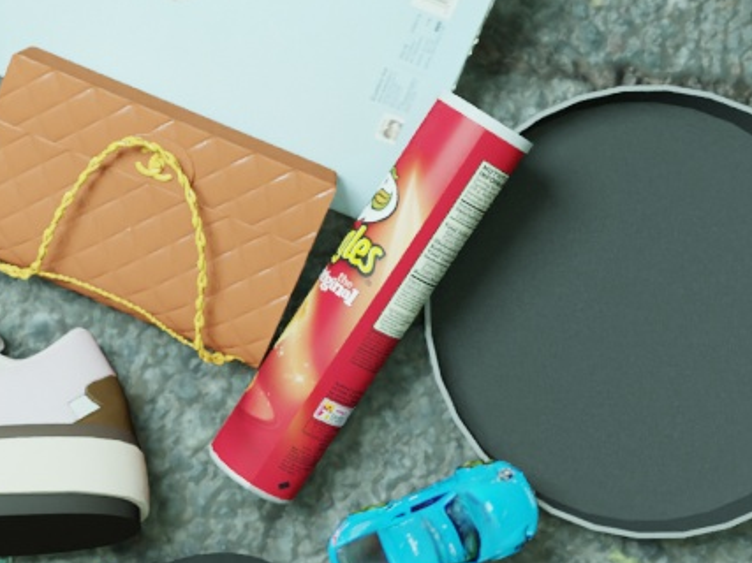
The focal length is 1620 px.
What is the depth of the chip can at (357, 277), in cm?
79.6
